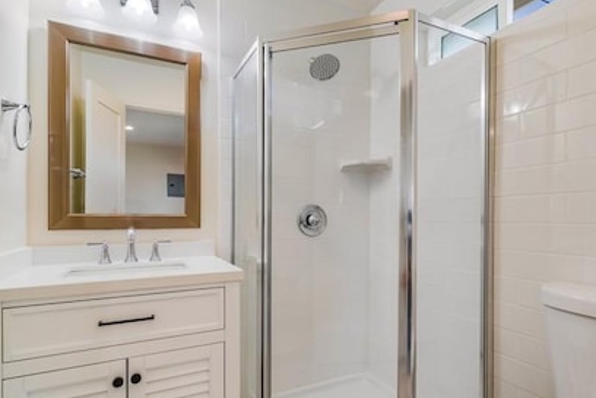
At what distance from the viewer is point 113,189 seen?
5.48 feet

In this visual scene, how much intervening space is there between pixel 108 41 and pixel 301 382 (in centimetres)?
188

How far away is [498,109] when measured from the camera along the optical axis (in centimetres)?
148

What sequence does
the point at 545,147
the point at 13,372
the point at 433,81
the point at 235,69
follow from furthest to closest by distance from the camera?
1. the point at 235,69
2. the point at 433,81
3. the point at 545,147
4. the point at 13,372

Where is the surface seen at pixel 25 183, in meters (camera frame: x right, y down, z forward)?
(-1.06, -0.06, 1.51)

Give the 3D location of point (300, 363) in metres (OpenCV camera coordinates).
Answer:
(0.02, 0.89, 1.93)

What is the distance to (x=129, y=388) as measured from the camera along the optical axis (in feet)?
3.76

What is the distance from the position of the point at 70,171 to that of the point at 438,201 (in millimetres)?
1572

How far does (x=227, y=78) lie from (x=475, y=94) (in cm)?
117

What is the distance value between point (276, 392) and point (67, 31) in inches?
71.5

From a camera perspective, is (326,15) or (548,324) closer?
(548,324)

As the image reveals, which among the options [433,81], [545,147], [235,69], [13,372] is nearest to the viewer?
[13,372]

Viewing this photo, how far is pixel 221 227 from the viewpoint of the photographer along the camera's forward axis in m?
1.85

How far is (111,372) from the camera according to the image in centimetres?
113

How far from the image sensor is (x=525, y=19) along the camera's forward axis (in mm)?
1396

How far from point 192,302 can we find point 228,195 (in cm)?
73

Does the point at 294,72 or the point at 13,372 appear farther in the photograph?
the point at 294,72

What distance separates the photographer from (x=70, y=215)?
158 cm

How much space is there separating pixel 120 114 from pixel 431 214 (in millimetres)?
1441

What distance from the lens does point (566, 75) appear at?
1232mm

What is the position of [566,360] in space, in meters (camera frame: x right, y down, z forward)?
(0.80, 0.48, 1.03)

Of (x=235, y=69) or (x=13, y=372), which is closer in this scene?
(x=13, y=372)

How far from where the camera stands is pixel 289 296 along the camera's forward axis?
1875 mm
